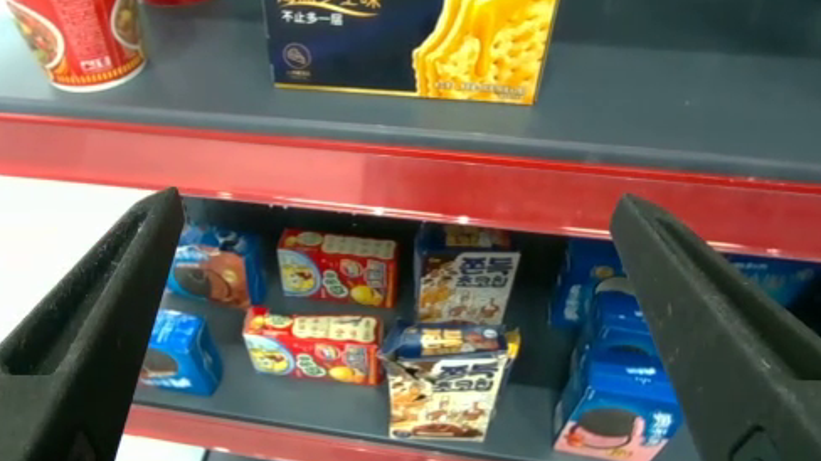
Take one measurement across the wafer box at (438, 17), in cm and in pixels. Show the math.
True span ≈ 16.7 cm
Opposite edges: (266, 17), (554, 17)
Apparent span = 554 - 266 = 288 px
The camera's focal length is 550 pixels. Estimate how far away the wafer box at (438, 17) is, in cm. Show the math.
Distance from the camera = focal length × true span / apparent span = 550 × 16.7 / 288 = 31.9 cm
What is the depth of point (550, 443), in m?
0.611
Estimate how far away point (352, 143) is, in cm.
32.4
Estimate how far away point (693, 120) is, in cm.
31.5
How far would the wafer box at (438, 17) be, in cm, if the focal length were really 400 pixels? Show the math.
Distance from the camera = focal length × true span / apparent span = 400 × 16.7 / 288 = 23.2 cm
